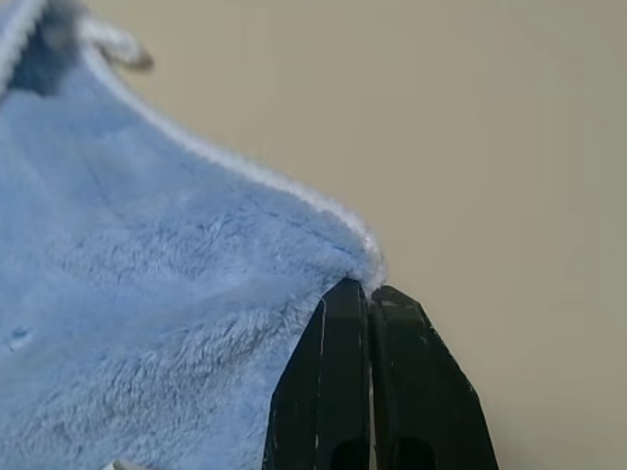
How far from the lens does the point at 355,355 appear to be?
0.095 meters

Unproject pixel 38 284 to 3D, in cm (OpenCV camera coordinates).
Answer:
(-8.1, 1.5, 16.2)

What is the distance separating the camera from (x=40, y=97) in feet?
0.650

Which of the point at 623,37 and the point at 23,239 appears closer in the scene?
the point at 23,239

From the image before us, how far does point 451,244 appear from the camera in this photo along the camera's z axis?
0.209 meters

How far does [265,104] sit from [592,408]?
6.58 inches

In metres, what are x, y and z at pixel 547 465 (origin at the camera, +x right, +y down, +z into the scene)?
(0.073, 0.072, 0.171)

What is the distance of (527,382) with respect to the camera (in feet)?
0.603

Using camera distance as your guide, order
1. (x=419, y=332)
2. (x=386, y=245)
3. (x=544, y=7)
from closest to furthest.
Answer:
(x=419, y=332) → (x=386, y=245) → (x=544, y=7)

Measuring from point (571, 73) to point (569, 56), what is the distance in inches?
0.45

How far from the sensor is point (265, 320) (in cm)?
14.3

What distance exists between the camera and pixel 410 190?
21.9 centimetres

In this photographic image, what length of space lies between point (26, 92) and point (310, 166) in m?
0.107

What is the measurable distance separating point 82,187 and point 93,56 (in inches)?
2.73

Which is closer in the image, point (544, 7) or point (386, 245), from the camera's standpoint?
point (386, 245)

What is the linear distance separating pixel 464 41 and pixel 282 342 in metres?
0.188

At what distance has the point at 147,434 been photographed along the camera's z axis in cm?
13.8

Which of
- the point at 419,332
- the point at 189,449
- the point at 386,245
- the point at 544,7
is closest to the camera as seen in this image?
the point at 419,332

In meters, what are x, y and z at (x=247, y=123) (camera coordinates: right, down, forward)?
(-0.027, -0.046, 0.229)

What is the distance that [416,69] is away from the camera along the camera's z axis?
253 millimetres

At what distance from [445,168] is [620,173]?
75mm

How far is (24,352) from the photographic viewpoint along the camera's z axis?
15.0 centimetres
